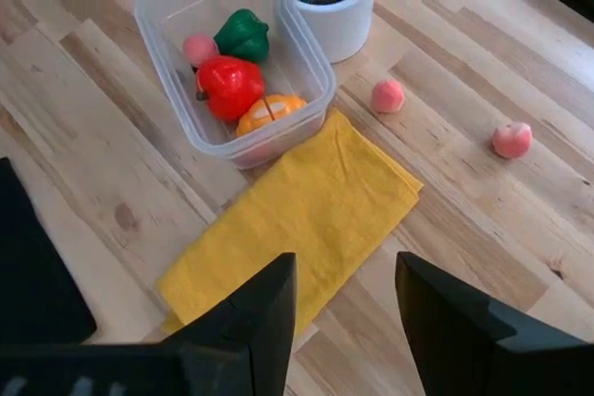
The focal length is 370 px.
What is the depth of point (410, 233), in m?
0.333
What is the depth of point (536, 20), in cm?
37.8
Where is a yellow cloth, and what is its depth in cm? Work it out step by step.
Location: (329, 199)
Edge pixels: (234, 204), (335, 293)
Apparent span = √((335 - 234)² + (293 - 204)²) = 135 px
Real span ≈ 12.0 cm
Depth = focal length × real span / apparent span = 370 × 12.0 / 135 = 32.9 cm
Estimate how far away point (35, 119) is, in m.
0.385
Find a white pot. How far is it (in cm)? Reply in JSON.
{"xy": [339, 20], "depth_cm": 32.3}
